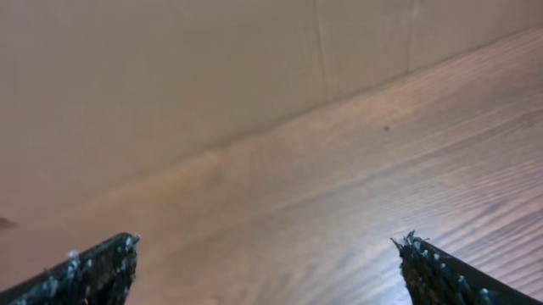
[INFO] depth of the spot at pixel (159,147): 49.6 centimetres.
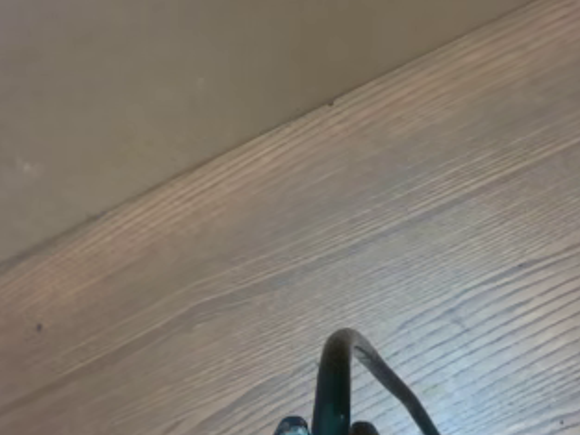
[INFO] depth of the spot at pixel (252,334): 58.9 centimetres.
